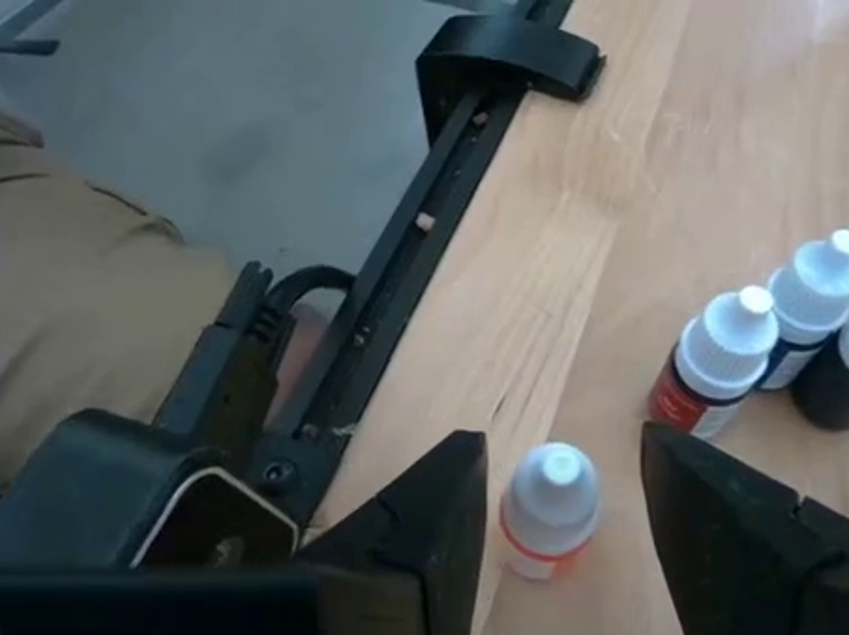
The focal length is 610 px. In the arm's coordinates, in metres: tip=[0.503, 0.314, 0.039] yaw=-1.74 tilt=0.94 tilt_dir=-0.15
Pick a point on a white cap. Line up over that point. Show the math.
White cap: pixel (550, 510)
Spot straight below the gripper: (558, 502)
Error right in the image ≈ -0.004 m
Error up in the image ≈ -0.014 m
Image right, in the arm's axes = (cos(yaw), sin(yaw)) = (cos(-1.74), sin(-1.74)) = (-0.168, -0.986)
Image up, in the arm's axes = (-sin(yaw), cos(yaw)) = (0.986, -0.168)
Move = error right · image right + error up · image up = -0.004 · (-0.168, -0.986) + (-0.014) · (0.986, -0.168) = (-0.013, 0.006) m
Target = tip + move = (0.503, 0.314) + (-0.013, 0.006) = (0.490, 0.320) m
Distance to move = √((-0.013)² + 0.006²) = 0.014 m
Lined up to begin with (within 0.02 m)? 0.014 < 0.02, so yes
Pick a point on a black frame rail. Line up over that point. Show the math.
Black frame rail: pixel (448, 190)
Spot straight below the gripper: (558, 502)
Error right in the image ≈ -0.030 m
Error up in the image ≈ 0.096 m
Image right, in the arm's axes = (cos(yaw), sin(yaw)) = (cos(-1.74), sin(-1.74)) = (-0.168, -0.986)
Image up, in the arm's axes = (-sin(yaw), cos(yaw)) = (0.986, -0.168)
Move = error right · image right + error up · image up = -0.030 · (-0.168, -0.986) + 0.096 · (0.986, -0.168) = (0.100, 0.013) m
Target = tip + move = (0.503, 0.314) + (0.100, 0.013) = (0.603, 0.327) m
Distance to move = √(0.100² + 0.013²) = 0.101 m
Lined up to begin with (within 0.02 m)? 0.101 ≥ 0.02, so no
